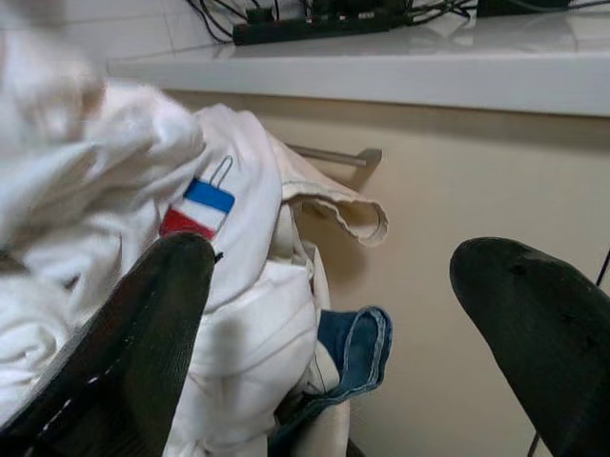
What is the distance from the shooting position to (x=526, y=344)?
7.7cm

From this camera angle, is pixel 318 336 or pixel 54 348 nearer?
pixel 54 348

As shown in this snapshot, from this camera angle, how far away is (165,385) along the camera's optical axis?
7.2 cm

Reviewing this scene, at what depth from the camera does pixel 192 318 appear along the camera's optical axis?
0.088m

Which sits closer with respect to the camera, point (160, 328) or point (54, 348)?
point (160, 328)

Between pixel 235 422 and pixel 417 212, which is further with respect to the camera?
pixel 417 212

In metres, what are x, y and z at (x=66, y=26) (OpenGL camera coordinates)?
(-0.317, 0.263, -0.515)

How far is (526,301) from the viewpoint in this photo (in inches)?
2.98

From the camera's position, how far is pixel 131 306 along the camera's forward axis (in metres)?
0.067

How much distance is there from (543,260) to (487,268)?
0.013m

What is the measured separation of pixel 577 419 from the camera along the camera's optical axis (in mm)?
66

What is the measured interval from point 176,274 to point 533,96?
0.803ft

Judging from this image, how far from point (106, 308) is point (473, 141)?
0.892ft

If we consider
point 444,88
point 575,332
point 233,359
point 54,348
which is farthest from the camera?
point 444,88

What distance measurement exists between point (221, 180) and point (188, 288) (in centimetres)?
14.6

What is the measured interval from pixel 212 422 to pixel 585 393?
6.44 inches

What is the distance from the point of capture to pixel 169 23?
61.1cm

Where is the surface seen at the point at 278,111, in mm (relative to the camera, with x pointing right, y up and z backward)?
(-26, 116, -401)

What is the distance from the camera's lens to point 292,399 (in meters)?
0.212

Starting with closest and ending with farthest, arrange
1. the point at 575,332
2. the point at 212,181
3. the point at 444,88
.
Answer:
the point at 575,332 → the point at 212,181 → the point at 444,88

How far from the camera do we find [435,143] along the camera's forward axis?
297mm

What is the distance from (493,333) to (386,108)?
0.837ft

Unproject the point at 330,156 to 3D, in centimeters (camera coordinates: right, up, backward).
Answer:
(2.4, 6.1, -35.5)
